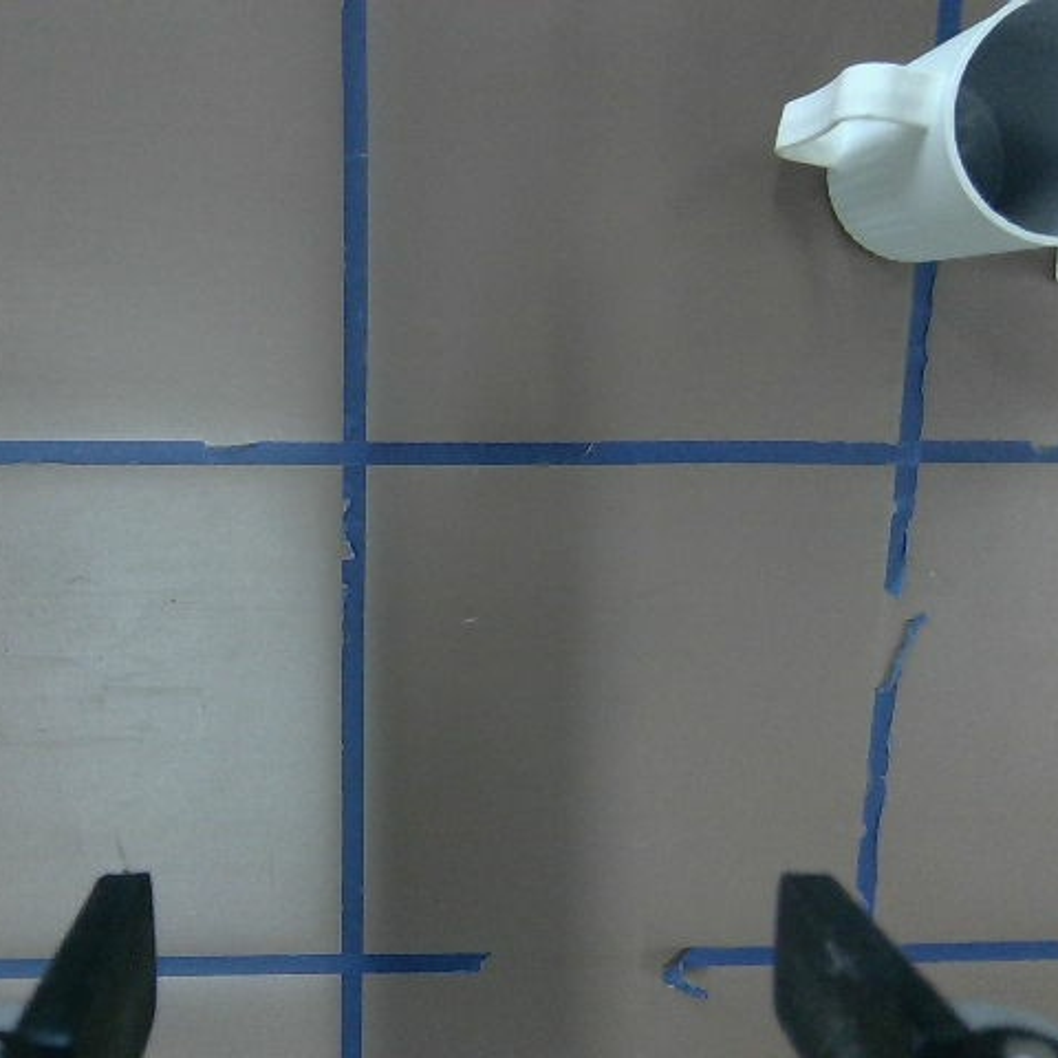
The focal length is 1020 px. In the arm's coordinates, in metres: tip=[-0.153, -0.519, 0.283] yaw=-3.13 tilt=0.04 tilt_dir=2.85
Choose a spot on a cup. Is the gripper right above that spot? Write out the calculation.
Cup: at (948, 153)
Spot straight below the gripper: (388, 584)
Gap right in the image: about 0.179 m
Gap up in the image: about 0.154 m
Image right, in the arm's axes = (cos(yaw), sin(yaw)) = (cos(-3.13), sin(-3.13)) = (-1.000, -0.012)
Image up, in the arm's axes = (-sin(yaw), cos(yaw)) = (0.012, -1.000)
Move = gap right * image right + gap up * image up = 0.179 * (-1.000, -0.012) + 0.154 * (0.012, -1.000) = (-0.177, -0.156) m
Target = tip + move = (-0.153, -0.519) + (-0.177, -0.156) = (-0.330, -0.675) m
Length of the move = sqrt((-0.177)^2 + (-0.156)^2) = 0.236 m
Lined up (within 0.02 m)? 0.236 >= 0.02, so no
